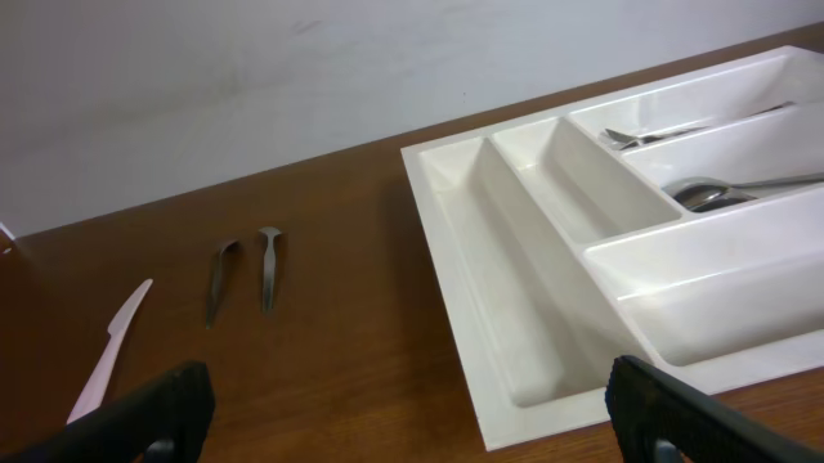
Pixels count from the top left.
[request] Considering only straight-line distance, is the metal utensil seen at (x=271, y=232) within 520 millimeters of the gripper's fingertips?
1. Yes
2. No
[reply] 1
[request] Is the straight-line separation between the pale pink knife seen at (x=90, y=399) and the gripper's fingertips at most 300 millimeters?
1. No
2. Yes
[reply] 1
